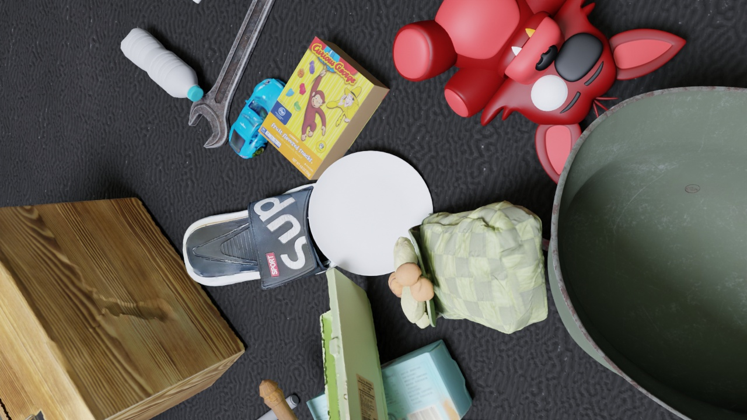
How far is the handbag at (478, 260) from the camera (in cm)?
48.4
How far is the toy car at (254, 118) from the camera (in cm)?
64.3
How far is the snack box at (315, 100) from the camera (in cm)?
59.8
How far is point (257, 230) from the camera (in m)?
0.610
